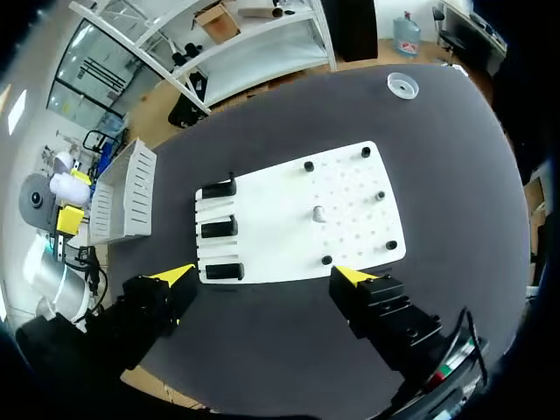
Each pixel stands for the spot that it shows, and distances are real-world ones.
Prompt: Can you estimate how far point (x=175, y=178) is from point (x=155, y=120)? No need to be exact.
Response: 241 centimetres.

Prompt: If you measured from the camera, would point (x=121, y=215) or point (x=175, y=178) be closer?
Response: Point (x=175, y=178).

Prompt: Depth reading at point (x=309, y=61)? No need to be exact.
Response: 106 centimetres.

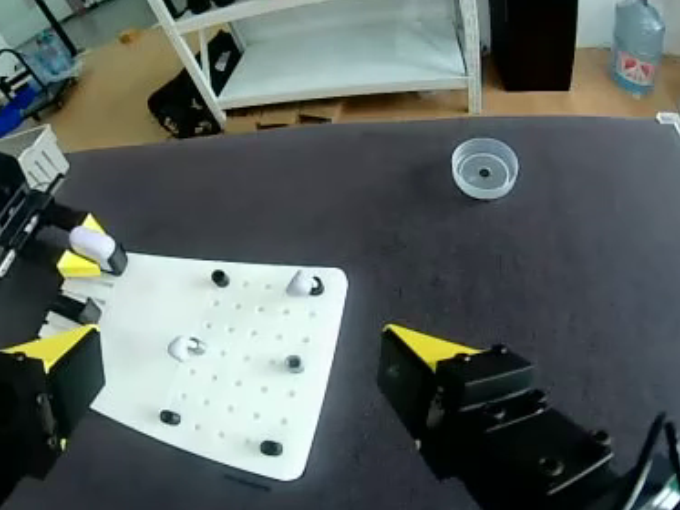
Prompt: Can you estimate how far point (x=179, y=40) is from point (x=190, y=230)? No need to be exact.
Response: 133 centimetres.

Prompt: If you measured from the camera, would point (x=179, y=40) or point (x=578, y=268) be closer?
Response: Point (x=578, y=268).

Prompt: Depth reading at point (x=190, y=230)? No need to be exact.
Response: 36 centimetres.

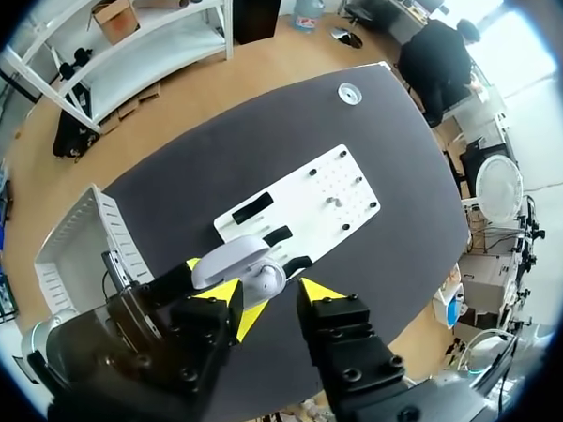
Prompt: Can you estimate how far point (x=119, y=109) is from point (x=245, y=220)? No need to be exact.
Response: 147 centimetres.

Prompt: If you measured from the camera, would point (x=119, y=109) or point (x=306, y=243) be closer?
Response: Point (x=306, y=243).

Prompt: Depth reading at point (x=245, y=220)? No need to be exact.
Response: 32 centimetres.

